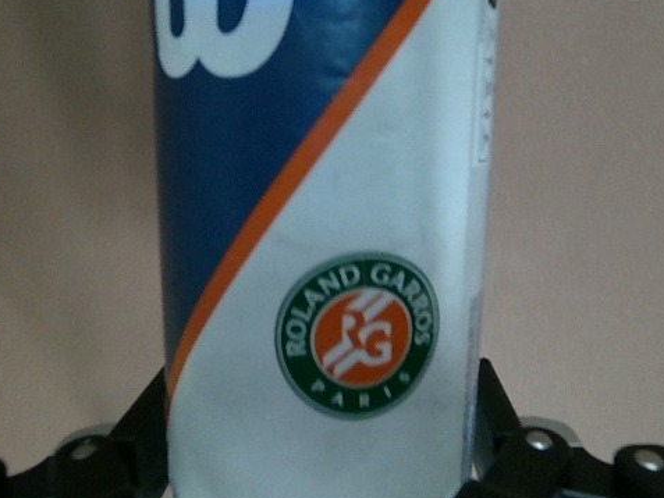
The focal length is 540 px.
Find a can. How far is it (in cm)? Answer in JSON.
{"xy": [334, 199], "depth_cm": 9.1}
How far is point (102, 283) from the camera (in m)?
0.220
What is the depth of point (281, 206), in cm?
9.1
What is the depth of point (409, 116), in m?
0.092
